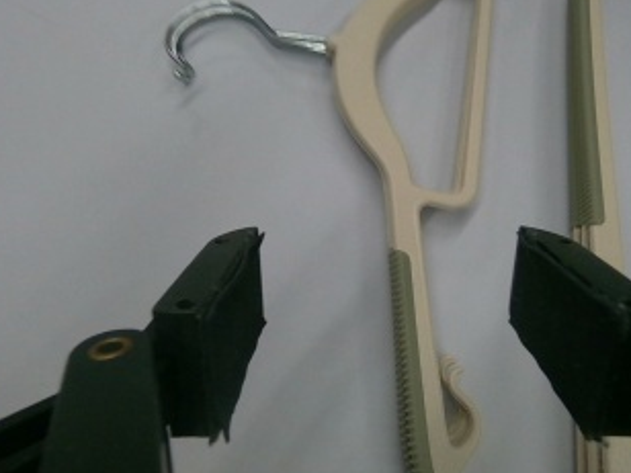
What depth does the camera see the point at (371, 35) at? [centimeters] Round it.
22 centimeters
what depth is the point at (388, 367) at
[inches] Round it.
6 inches
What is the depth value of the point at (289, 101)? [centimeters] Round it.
21 centimeters
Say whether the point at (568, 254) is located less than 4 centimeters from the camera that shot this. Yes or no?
no
